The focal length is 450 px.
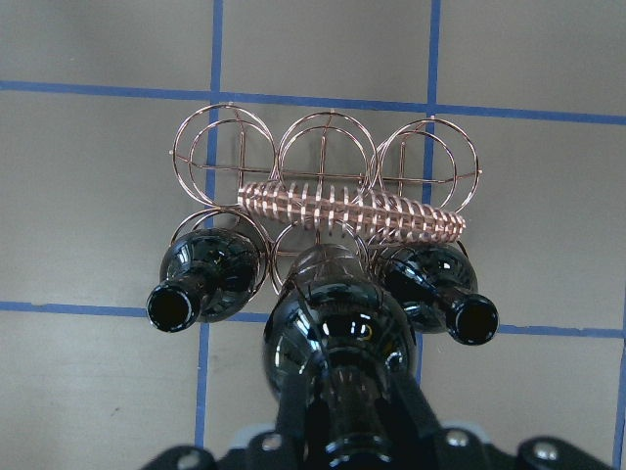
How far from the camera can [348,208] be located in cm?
17.7

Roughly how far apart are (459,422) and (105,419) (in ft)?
1.301

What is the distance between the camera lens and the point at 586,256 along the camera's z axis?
0.506 meters

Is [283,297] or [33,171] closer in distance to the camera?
[283,297]

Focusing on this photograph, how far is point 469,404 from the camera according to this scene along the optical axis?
50.9cm

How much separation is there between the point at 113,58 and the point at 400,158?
1.075 ft

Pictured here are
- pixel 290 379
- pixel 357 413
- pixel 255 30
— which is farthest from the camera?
pixel 255 30

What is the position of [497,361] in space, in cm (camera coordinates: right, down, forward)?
(20.1, 14.6, 50.8)

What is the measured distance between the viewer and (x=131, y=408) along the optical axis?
50.1 cm

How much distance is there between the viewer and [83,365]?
0.499 m

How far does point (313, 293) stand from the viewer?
201 millimetres

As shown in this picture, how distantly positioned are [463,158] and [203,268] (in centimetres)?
33.0

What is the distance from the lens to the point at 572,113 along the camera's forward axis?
49.9cm

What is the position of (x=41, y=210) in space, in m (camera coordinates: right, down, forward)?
(-0.302, -0.024, 0.491)

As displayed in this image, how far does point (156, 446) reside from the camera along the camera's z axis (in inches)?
19.83

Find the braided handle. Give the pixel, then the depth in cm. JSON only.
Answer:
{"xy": [352, 210], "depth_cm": 17.7}

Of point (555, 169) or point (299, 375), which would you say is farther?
point (555, 169)

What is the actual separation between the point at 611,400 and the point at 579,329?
92 millimetres
